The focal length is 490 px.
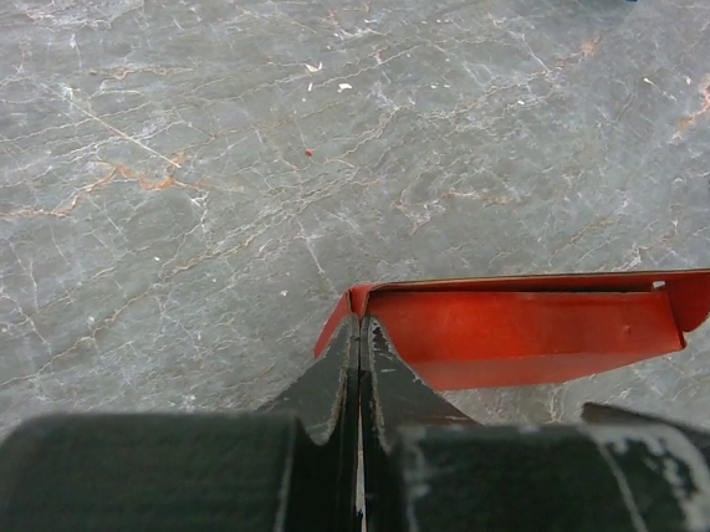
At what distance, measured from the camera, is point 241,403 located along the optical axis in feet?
0.697

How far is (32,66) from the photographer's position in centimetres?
27.7

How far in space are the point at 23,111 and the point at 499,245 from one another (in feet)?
0.888

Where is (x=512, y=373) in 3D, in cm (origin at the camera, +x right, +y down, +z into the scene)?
(6.3, 4.3, 19.3)

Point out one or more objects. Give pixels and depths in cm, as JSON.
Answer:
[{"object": "paper box", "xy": [522, 330], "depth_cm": 16.3}]

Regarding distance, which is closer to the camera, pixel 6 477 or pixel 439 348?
pixel 6 477

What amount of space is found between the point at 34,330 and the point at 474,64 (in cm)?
32.5

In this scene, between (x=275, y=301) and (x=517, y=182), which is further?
(x=517, y=182)

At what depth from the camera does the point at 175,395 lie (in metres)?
0.209

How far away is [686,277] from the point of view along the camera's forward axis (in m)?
0.172

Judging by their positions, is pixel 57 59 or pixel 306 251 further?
pixel 57 59

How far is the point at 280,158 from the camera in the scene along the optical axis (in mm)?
281

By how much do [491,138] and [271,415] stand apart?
32.1cm

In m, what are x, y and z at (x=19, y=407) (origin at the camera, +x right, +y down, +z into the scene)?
(-0.133, 0.056, 0.195)

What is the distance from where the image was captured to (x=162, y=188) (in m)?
0.256

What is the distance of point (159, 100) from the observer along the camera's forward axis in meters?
0.284

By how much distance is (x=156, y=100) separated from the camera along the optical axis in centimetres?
28.3

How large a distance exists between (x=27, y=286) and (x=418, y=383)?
20.1cm
